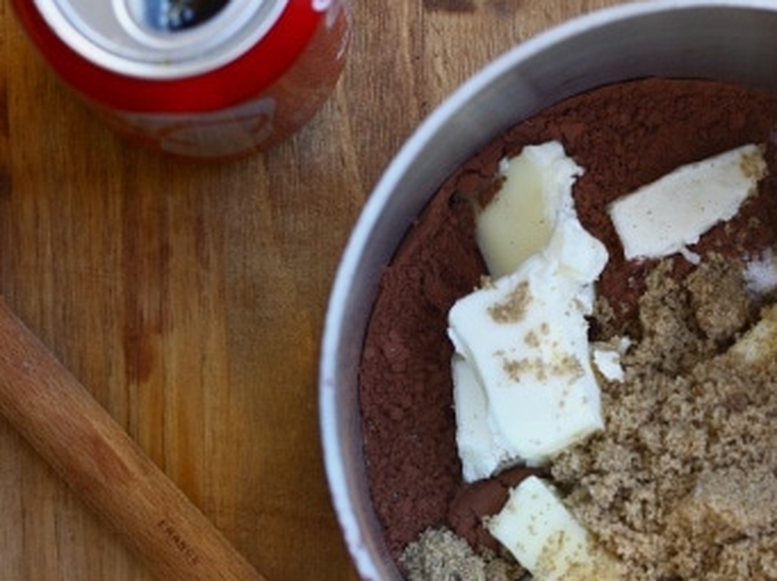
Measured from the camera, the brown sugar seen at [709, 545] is 18.6 inches away.
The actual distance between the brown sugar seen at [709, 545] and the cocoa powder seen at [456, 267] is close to 3.6 inches.
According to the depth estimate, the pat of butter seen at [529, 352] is 18.7 inches from the camera.
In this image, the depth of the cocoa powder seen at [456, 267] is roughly 19.5 inches.
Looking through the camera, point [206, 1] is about 17.2 inches away.
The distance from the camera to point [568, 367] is 18.8 inches.
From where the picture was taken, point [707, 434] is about 18.9 inches away.
